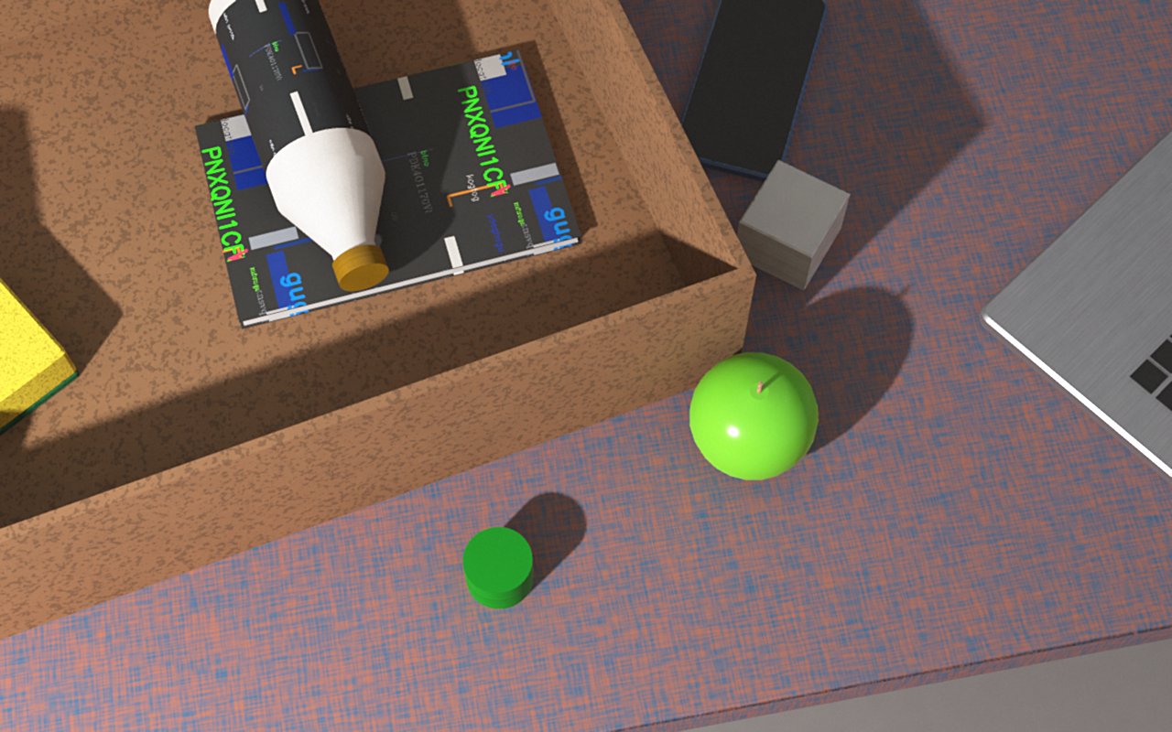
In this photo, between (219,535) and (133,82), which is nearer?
(219,535)

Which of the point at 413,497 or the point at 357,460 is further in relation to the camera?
the point at 413,497

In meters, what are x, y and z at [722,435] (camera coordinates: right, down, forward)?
(0.075, 0.038, 0.939)

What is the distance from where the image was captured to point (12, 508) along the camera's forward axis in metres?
0.97

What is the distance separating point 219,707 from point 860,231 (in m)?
0.47

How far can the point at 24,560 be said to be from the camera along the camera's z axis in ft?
2.85

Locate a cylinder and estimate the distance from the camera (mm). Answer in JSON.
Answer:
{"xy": [498, 567], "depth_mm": 933}

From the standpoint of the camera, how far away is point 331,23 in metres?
1.12

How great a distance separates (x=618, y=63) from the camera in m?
1.01

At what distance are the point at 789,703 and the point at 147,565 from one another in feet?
1.18

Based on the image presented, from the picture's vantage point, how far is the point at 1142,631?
0.95 meters

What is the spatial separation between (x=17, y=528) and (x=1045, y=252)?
2.003ft

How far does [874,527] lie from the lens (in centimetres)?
97.4

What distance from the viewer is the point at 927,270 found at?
3.433ft

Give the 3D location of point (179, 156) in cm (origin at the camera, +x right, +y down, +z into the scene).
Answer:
(-25.6, -13.2, 107.7)

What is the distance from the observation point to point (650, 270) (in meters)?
1.04

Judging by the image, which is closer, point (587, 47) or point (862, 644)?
point (862, 644)

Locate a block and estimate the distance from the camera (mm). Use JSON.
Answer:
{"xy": [791, 224], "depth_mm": 1011}

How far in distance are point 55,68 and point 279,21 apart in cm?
18.1
